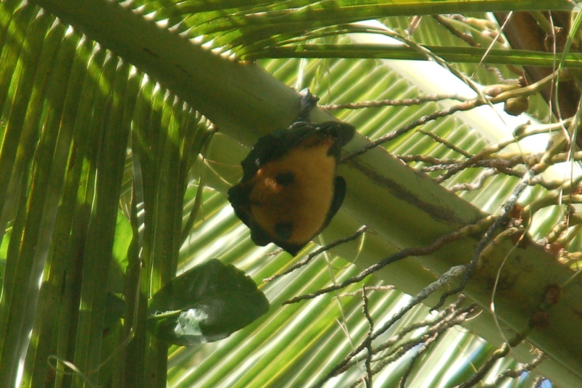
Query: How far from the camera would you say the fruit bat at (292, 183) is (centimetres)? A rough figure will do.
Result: Its depth is about 126 centimetres.
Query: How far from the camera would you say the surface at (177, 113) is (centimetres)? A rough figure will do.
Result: Its depth is about 134 centimetres.
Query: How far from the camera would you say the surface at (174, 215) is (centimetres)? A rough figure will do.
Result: Its depth is about 129 centimetres.
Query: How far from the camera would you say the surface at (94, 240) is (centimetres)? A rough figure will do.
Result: Its depth is about 122 centimetres.
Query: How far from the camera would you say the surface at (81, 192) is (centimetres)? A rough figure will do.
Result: Its depth is about 125 centimetres.
